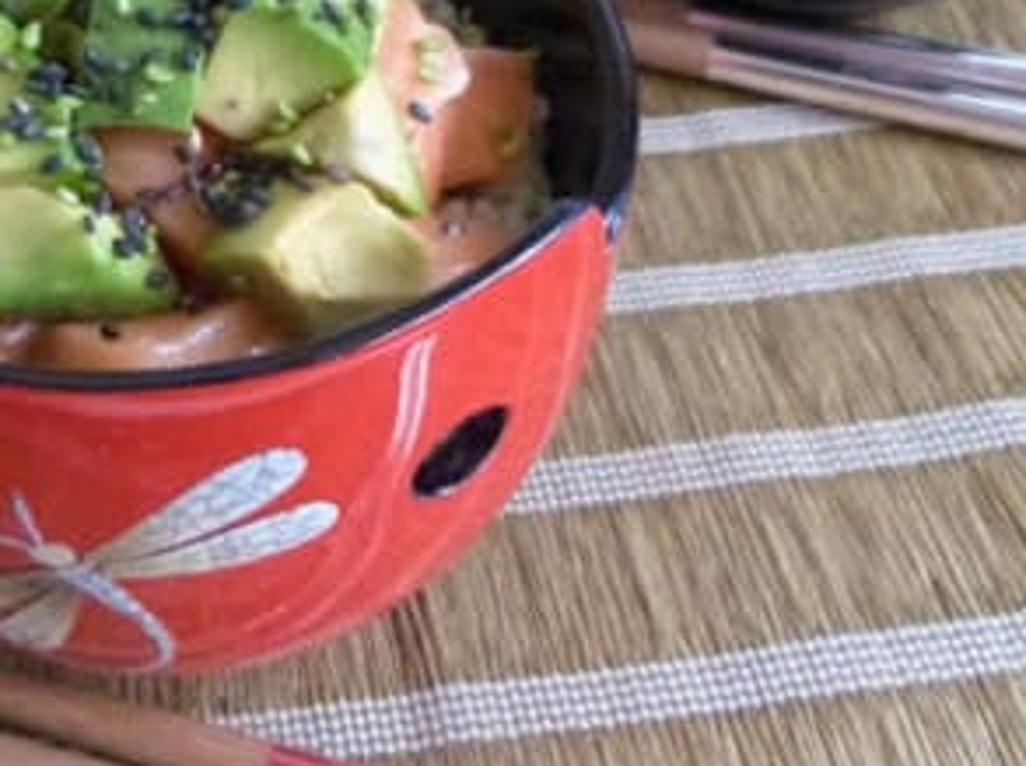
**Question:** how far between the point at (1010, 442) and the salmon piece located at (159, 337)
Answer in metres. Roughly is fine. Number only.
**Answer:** 0.15

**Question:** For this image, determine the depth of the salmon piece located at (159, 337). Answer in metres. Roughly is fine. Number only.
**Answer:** 0.37

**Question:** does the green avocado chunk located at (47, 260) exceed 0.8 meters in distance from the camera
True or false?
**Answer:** False.

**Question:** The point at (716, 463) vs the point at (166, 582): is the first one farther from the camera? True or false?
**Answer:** True.

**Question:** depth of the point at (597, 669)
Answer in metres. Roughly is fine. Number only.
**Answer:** 0.41

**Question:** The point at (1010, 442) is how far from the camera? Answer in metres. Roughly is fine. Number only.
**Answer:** 0.44

